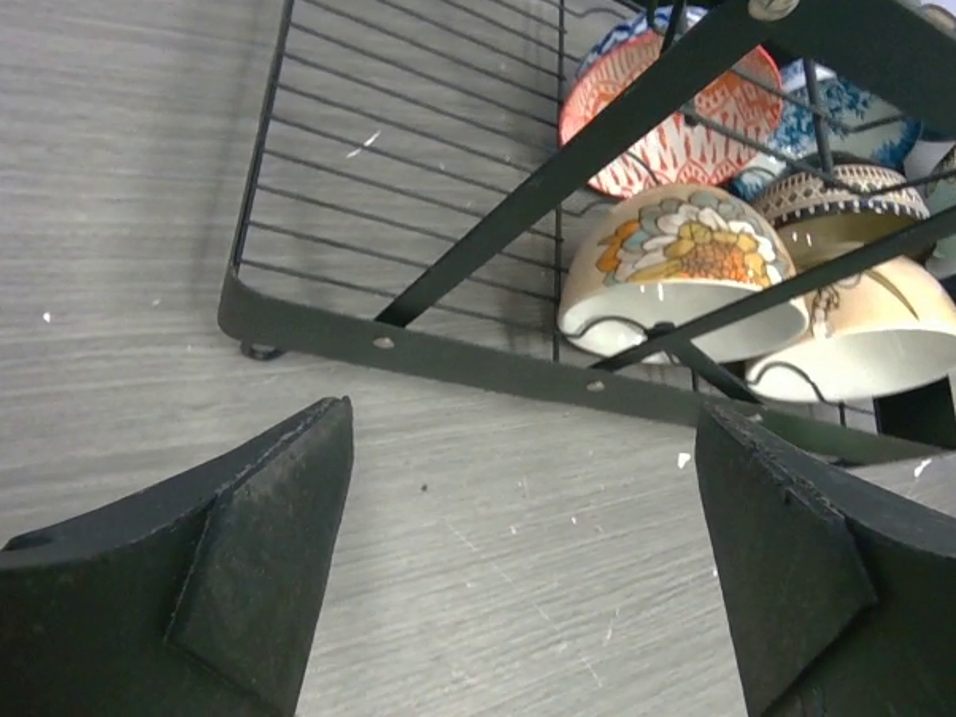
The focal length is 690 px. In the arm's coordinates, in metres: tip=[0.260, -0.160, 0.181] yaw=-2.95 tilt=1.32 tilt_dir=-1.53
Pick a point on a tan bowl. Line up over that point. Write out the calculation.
Tan bowl: pixel (891, 352)
Spot straight below the gripper: (320, 523)
Offset right in the image: about 0.263 m
Offset up in the image: about 0.095 m
Image right, in the arm's axes = (cos(yaw), sin(yaw)) = (cos(-2.95), sin(-2.95)) = (-0.982, -0.190)
Image up, in the arm's axes = (-sin(yaw), cos(yaw)) = (0.190, -0.982)
Move = offset right * image right + offset up * image up = 0.263 * (-0.982, -0.190) + 0.095 * (0.190, -0.982) = (-0.240, -0.143) m
Target = tip + move = (0.260, -0.160) + (-0.240, -0.143) = (0.020, -0.303) m
Length of the move = sqrt((-0.240)^2 + (-0.143)^2) = 0.279 m
Lined up to begin with (within 0.02 m)? 0.279 >= 0.02, so no
